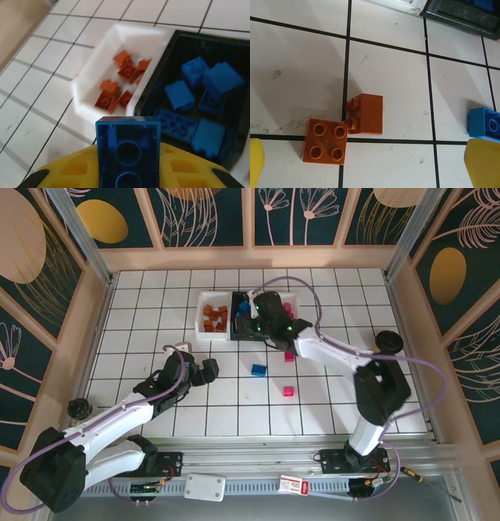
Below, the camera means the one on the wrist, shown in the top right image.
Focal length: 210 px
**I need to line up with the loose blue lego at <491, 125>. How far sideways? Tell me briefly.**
Should be 14.3cm right.

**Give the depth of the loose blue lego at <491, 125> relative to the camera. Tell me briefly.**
Estimated at 22.5cm.

